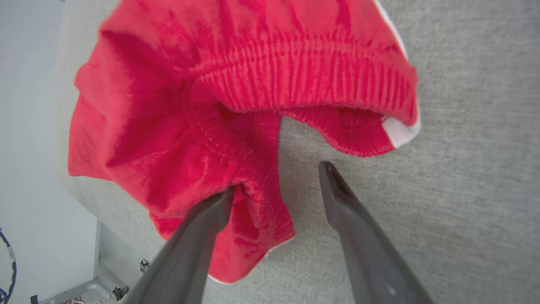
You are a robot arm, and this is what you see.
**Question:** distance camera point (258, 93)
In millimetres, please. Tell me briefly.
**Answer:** I'd say 79 mm.

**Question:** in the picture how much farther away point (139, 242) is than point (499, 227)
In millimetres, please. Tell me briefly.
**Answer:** It's 157 mm deeper.

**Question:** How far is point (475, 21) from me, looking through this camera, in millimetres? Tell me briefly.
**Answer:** Roughly 80 mm from the viewpoint.

